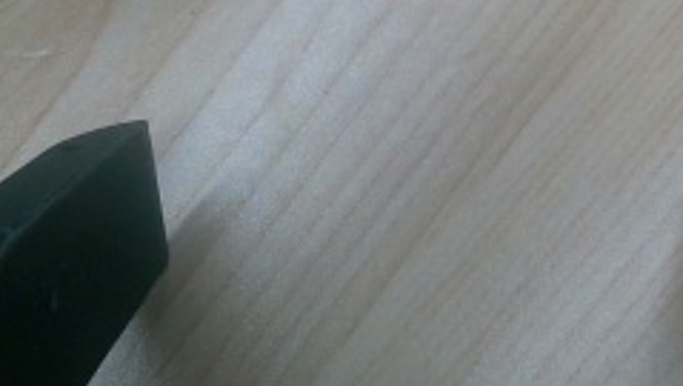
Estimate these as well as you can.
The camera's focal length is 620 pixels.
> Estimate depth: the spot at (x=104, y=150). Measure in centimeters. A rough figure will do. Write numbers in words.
Eight centimetres
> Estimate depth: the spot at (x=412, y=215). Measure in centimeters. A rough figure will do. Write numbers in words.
Ten centimetres
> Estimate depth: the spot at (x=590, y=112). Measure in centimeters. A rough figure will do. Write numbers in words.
Ten centimetres
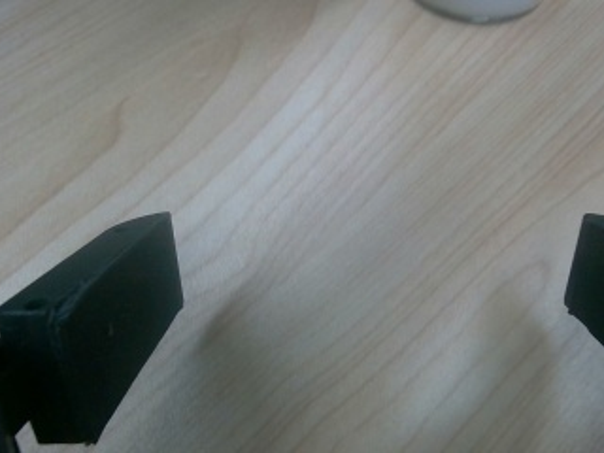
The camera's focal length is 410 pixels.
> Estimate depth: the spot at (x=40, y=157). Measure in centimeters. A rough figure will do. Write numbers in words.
Fourteen centimetres
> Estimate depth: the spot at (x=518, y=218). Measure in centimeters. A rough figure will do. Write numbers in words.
Eleven centimetres
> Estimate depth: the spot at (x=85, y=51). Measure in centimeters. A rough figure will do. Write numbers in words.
Sixteen centimetres
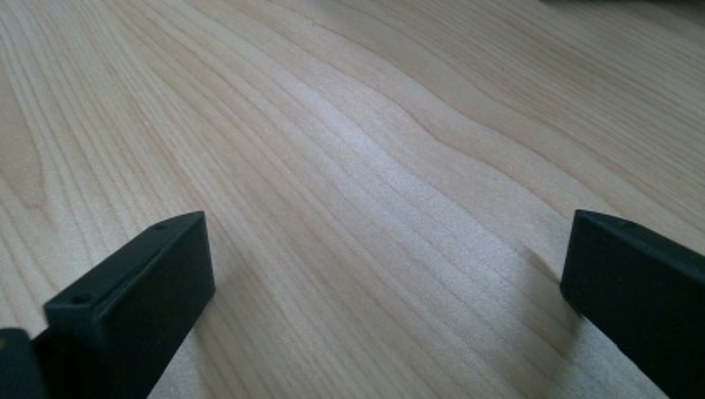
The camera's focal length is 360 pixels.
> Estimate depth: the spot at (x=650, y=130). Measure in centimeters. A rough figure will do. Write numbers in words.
Fifteen centimetres
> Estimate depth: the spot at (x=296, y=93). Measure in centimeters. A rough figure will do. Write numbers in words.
Sixteen centimetres
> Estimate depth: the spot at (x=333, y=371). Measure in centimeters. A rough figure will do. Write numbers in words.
Eleven centimetres
